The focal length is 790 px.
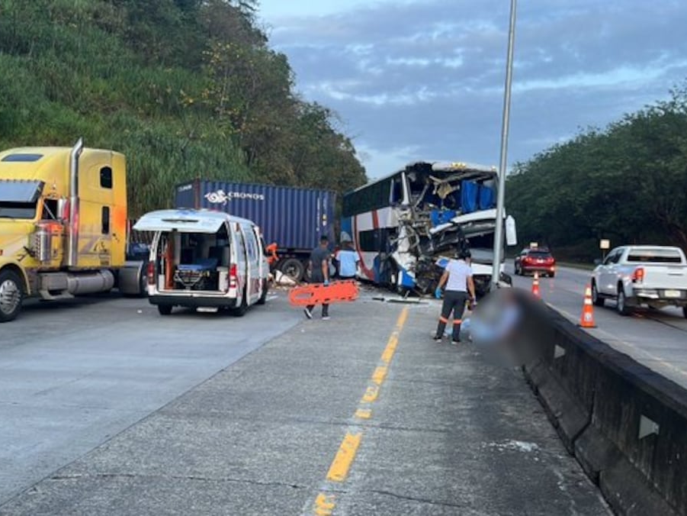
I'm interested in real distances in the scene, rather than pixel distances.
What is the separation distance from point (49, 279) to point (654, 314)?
1545 cm

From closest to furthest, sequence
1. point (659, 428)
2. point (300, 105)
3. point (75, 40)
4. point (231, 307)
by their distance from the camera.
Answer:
point (659, 428) < point (231, 307) < point (75, 40) < point (300, 105)

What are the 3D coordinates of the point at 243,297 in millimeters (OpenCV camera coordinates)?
(-2159, 848, 16876)

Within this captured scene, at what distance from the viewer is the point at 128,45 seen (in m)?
51.5

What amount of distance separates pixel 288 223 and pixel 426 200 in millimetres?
6898

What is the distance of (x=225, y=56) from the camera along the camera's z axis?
44881mm

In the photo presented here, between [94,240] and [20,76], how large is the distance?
25915 millimetres

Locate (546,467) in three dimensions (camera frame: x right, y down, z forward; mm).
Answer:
(1607, 1662, 6336)

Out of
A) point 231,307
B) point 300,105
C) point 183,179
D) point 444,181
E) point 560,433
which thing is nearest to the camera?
point 560,433

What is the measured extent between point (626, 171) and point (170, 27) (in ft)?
118

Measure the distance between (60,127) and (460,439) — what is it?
34.1 m

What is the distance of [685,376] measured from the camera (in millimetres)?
11208

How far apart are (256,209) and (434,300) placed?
798cm

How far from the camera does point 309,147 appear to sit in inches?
2013

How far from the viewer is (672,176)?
55869mm

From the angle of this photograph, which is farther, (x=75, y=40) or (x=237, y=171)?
(x=75, y=40)

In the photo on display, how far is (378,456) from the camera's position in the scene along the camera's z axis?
640 centimetres

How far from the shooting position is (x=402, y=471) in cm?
603

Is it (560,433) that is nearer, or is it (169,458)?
(169,458)

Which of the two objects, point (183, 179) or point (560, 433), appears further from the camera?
point (183, 179)

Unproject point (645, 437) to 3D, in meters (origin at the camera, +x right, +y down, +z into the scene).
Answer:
(1.93, 1.15, 5.15)

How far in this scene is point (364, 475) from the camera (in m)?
5.88

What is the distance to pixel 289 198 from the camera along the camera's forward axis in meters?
28.7
